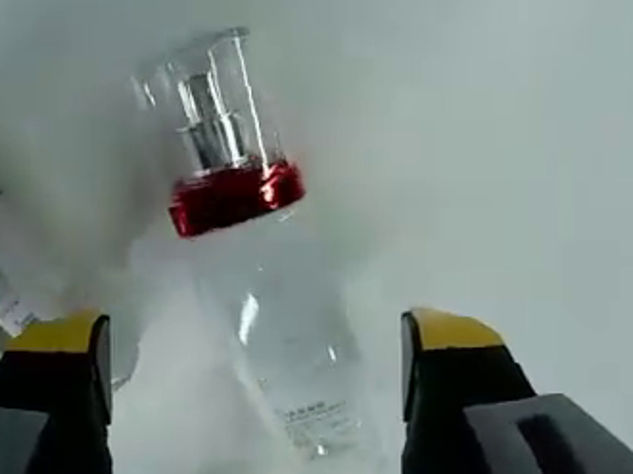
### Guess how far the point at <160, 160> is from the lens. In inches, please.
Measured from the camera, the point at <160, 160> is 5.0 in away.

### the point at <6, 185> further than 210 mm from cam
No.

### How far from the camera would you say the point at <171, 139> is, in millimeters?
The depth of the point at <171, 139> is 125 mm.

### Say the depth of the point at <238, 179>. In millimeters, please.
The estimated depth of the point at <238, 179> from the camera is 99 mm.

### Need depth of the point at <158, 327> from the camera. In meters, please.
Measured from the camera, the point at <158, 327> is 0.147 m away.

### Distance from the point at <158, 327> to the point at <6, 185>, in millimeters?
From the point at <6, 185> to the point at <158, 327> it is 80 mm.

